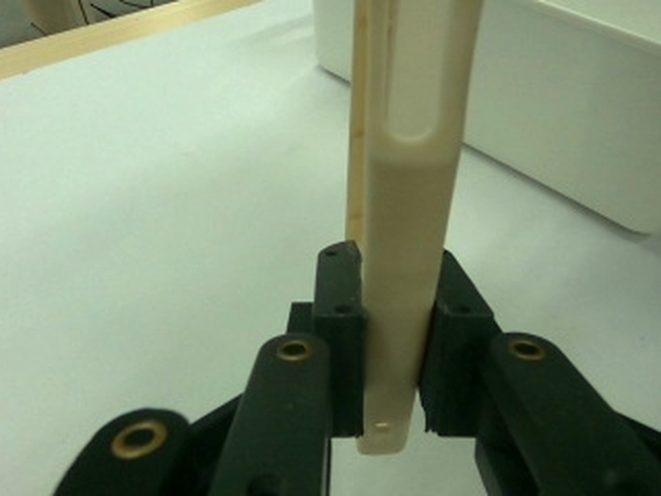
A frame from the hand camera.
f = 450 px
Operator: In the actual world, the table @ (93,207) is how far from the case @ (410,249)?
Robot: 8.8 in
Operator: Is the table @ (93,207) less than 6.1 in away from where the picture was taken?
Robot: no
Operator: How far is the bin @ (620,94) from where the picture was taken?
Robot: 8.0 in
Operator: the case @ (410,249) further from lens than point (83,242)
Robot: no
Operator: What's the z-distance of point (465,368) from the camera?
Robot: 3.0 in
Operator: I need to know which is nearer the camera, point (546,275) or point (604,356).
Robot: point (604,356)
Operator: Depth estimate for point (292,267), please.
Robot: 8.8 in
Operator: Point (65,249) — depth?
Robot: 8.8 in
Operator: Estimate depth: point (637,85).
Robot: 7.7 in
